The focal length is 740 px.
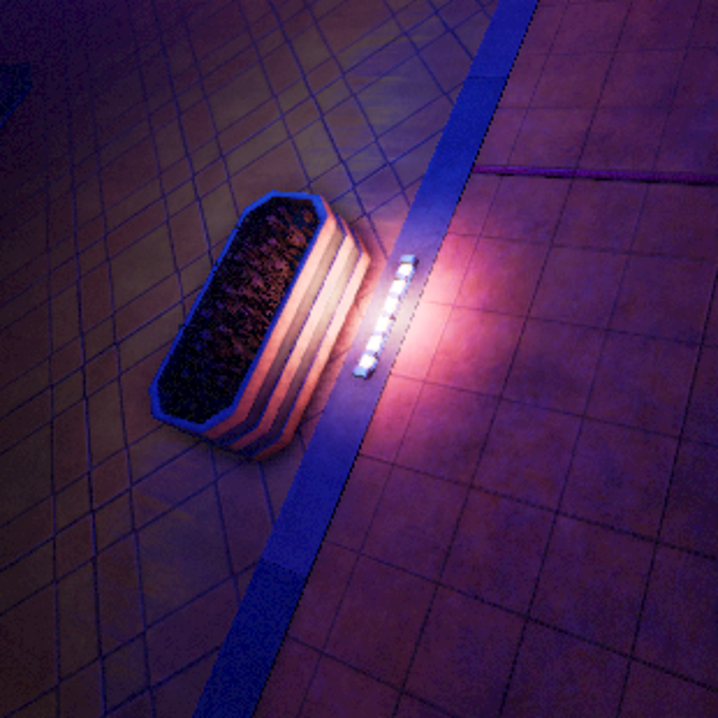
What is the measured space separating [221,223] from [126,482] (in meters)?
2.88

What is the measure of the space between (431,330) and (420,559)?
1.86 m

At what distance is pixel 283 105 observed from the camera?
8845 mm

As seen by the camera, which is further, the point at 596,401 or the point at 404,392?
the point at 404,392

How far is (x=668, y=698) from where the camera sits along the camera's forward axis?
14.7 feet

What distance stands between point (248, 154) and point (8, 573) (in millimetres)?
4878

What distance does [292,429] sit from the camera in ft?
21.6

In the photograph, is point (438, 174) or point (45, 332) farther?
point (45, 332)

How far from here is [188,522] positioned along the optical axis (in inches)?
272

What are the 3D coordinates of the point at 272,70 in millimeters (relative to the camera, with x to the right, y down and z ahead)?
(-1087, -3733, 9290)

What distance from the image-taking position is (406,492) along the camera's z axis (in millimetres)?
5912

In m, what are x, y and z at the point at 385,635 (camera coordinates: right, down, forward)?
(0.23, 1.89, 5.56)

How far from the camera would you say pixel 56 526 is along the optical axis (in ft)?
25.4

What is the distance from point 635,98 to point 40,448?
6.90 m

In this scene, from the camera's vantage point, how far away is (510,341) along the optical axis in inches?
234

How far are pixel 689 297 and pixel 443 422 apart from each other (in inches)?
84.0

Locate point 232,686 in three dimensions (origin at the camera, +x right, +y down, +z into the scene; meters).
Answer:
(-0.86, 2.34, 6.03)

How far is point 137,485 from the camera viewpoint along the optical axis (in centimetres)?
741

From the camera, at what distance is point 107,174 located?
1011 centimetres

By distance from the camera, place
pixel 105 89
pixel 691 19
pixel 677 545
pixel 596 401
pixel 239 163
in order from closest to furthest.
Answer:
pixel 677 545 → pixel 596 401 → pixel 691 19 → pixel 239 163 → pixel 105 89

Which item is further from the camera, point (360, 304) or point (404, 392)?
point (360, 304)

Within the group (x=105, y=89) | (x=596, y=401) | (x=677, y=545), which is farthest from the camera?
(x=105, y=89)

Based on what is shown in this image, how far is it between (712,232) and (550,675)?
10.9 ft
